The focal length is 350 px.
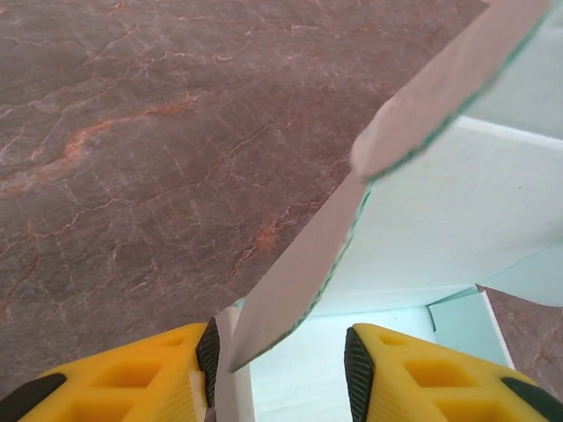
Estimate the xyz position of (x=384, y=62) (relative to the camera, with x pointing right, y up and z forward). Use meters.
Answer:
(0.109, 0.151, 0.348)

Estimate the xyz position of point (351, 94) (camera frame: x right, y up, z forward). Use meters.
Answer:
(0.065, 0.102, 0.301)

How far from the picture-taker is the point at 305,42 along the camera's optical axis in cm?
30.6

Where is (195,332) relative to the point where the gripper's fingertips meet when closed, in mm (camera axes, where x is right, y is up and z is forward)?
(-21, 6, -11)

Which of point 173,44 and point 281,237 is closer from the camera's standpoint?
point 281,237

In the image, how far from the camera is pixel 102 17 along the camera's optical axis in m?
0.225

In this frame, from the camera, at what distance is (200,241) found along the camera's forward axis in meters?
0.187

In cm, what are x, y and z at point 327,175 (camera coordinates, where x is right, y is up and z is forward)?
(3.6, 2.6, 24.7)

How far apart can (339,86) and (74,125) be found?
0.682 feet

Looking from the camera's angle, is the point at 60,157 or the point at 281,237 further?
the point at 281,237

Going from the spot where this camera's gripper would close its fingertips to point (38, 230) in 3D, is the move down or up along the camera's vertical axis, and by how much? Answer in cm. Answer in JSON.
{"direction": "up", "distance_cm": 2.6}

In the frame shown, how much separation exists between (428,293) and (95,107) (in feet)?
0.711

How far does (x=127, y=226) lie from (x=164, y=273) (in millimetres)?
31

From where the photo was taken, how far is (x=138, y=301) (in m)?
0.161

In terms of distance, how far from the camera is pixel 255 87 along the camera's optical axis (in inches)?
10.05

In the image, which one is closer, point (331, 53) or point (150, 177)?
point (150, 177)

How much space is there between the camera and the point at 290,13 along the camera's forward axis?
0.316 m

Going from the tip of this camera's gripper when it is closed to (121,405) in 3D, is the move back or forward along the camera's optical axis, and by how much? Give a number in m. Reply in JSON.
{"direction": "back", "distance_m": 0.037}

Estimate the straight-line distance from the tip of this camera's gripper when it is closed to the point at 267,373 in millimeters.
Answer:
88

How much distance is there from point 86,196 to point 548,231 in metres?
0.207

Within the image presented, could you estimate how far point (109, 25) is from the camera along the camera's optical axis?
224mm

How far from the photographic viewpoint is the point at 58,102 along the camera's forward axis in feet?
0.614

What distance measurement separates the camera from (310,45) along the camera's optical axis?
30.7cm

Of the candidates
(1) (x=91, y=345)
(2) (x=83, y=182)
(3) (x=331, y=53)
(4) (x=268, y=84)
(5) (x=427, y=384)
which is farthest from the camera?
(3) (x=331, y=53)

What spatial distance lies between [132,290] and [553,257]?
195mm

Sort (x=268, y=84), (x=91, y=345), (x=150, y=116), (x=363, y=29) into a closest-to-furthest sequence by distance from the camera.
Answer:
(x=91, y=345)
(x=150, y=116)
(x=268, y=84)
(x=363, y=29)
